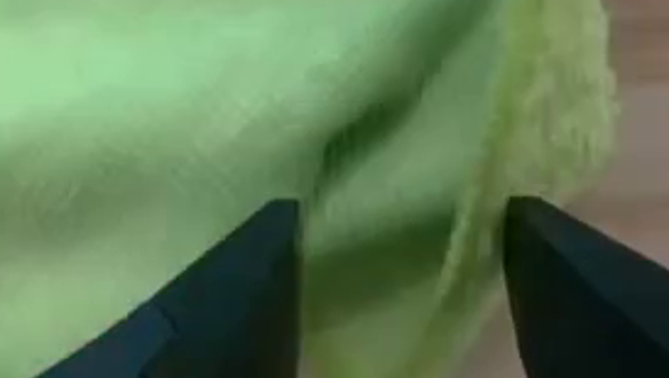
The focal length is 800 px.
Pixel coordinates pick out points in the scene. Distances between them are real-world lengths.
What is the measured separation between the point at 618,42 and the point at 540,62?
0.018 meters

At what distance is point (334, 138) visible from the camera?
0.129 metres

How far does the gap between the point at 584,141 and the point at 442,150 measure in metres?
0.024

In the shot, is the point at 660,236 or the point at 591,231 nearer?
the point at 591,231

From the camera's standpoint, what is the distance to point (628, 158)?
134 millimetres

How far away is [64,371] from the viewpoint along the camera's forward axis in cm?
6.4

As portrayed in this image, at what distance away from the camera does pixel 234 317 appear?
0.071 m

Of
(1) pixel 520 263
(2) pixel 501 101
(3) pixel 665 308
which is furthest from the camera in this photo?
(2) pixel 501 101

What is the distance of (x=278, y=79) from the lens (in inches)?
4.96

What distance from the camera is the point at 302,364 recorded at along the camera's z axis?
143mm

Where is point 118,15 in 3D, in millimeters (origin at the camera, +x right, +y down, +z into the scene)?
(-37, -29, 133)

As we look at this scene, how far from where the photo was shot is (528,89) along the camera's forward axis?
0.122 meters

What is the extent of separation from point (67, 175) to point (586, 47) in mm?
87

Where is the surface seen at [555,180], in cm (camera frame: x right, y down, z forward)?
(3.6, -0.2, 12.9)

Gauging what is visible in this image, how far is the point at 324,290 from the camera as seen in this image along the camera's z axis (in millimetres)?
135

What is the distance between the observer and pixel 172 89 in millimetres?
129

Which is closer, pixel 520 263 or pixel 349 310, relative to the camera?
pixel 520 263

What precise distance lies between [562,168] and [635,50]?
0.024 m

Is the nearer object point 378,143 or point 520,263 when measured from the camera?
point 520,263

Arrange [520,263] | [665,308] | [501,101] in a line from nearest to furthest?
1. [665,308]
2. [520,263]
3. [501,101]

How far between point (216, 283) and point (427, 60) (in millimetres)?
63

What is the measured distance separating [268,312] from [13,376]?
8.0cm

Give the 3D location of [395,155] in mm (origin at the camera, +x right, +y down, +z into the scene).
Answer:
(10, -6, 128)
